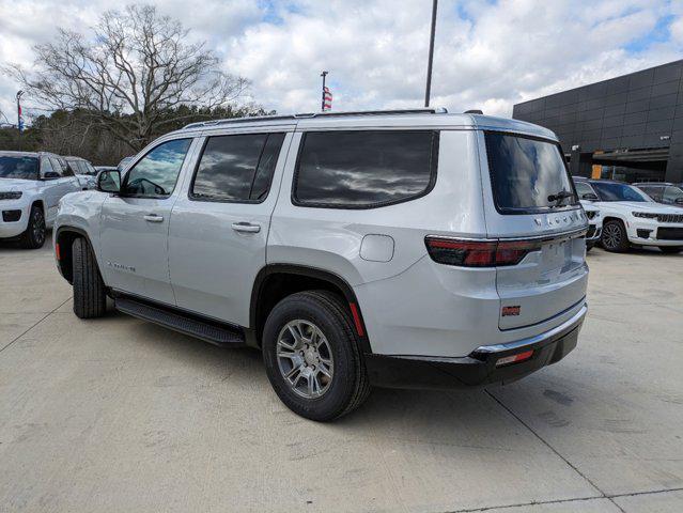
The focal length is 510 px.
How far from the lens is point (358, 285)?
2719 mm

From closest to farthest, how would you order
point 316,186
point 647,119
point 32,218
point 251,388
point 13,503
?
point 13,503, point 316,186, point 251,388, point 32,218, point 647,119

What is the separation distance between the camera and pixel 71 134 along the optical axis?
117 ft

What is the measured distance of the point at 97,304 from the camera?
4895 mm

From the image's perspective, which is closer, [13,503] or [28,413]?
[13,503]

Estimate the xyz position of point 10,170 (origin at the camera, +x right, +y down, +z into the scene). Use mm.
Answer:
(-6348, -1648, 9719)

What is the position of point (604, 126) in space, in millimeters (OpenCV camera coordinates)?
(21461, -10600, 41406)

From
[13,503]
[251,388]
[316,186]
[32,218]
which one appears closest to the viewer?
[13,503]

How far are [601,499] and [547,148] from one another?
2024 mm

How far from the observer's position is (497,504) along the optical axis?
7.89 ft

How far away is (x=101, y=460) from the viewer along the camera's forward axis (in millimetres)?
2678

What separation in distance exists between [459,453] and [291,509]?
104 cm

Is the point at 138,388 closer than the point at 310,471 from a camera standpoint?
No

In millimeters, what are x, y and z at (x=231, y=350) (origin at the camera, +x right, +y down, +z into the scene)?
(-944, 802, 4348)

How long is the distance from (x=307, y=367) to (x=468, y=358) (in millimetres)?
1045

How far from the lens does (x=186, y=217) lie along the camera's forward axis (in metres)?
3.66

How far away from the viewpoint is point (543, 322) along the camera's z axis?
280cm

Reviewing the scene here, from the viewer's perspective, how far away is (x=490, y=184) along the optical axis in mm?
2562

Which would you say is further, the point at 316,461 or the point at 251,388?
the point at 251,388

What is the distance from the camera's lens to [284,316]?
3115 mm

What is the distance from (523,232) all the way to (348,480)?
1545 millimetres

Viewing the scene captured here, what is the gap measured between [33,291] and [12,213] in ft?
11.3

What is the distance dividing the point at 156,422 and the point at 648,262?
10.1 metres
